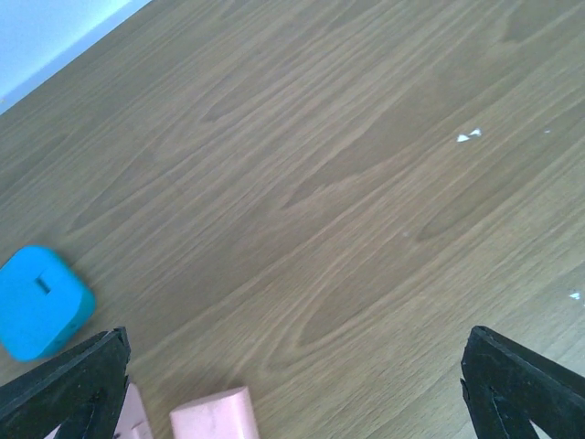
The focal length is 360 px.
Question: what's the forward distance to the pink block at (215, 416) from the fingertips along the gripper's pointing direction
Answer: approximately 5.5cm

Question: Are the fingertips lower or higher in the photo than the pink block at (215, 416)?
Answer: higher

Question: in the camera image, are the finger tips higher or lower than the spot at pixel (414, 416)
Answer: higher

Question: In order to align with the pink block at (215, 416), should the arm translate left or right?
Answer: left

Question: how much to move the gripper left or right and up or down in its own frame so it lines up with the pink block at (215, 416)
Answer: 4.1cm left and 10.2cm down

